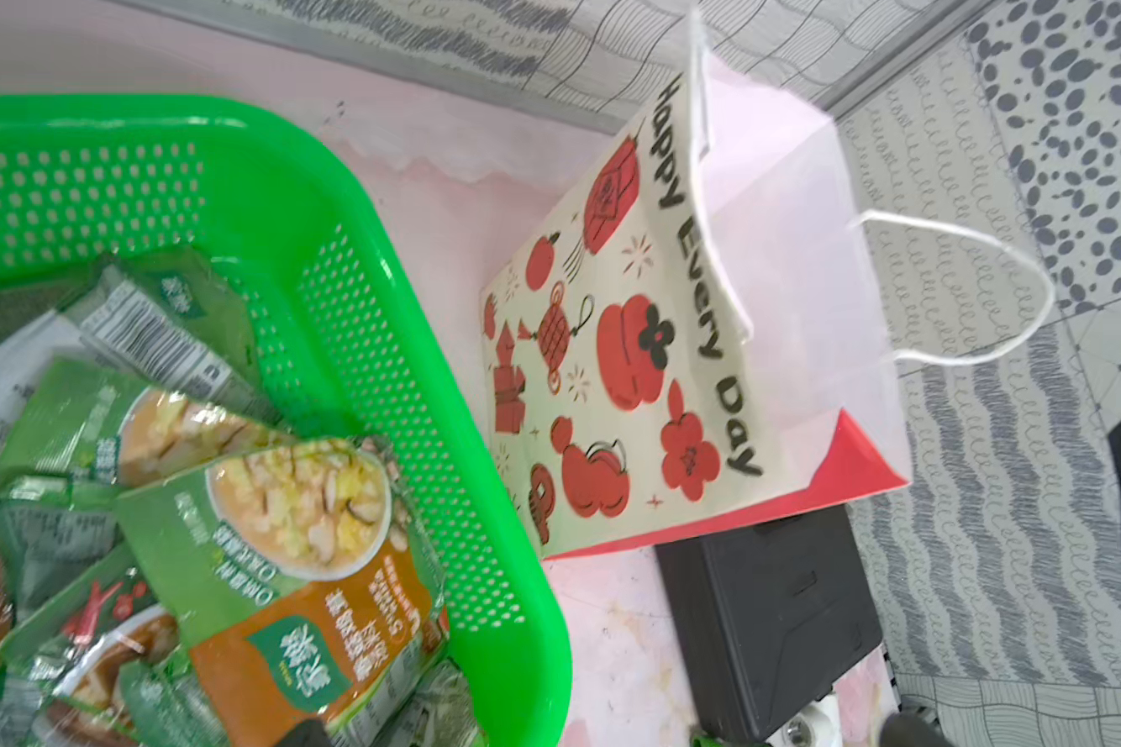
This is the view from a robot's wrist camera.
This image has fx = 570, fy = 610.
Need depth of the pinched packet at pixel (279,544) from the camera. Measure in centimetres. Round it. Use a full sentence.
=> From the lens, the pinched packet at pixel (279,544) is about 27 centimetres away.
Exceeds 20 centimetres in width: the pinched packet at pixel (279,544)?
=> no
